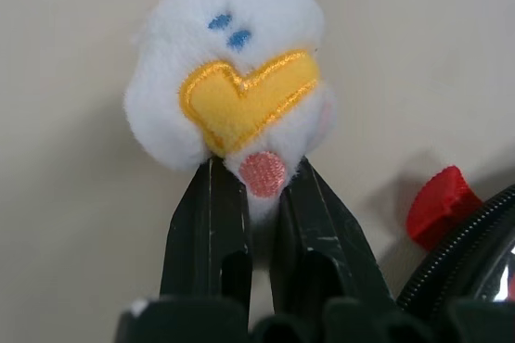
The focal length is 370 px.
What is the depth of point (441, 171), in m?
0.132
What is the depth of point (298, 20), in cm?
8.0
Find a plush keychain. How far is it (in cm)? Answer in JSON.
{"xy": [233, 85], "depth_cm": 7.4}
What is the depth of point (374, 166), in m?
0.138
